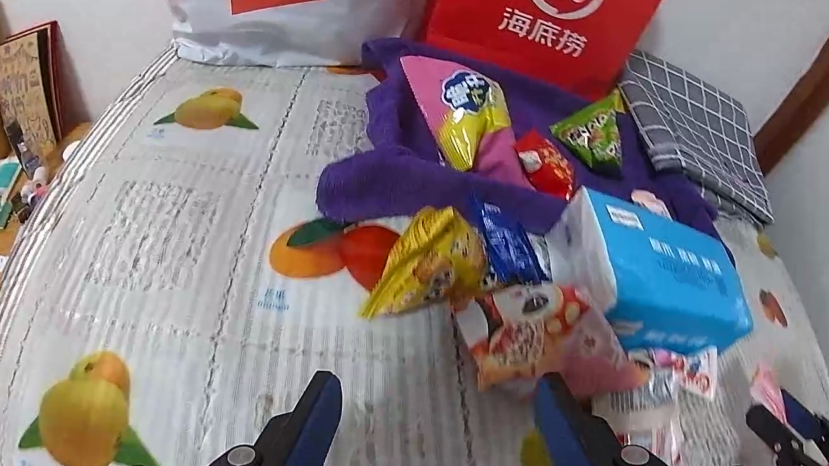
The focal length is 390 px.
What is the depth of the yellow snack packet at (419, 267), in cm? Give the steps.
Actual span ≈ 4.0 cm
Endpoints: (410, 223), (426, 302)
Span in the image = sqrt((426 - 410)^2 + (302 - 223)^2) = 81 px
Distance = focal length * actual span / span in the image = 390 * 4.0 / 81 = 19.3 cm
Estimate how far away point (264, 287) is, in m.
0.189
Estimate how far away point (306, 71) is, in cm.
31.6
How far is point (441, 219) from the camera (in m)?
0.166
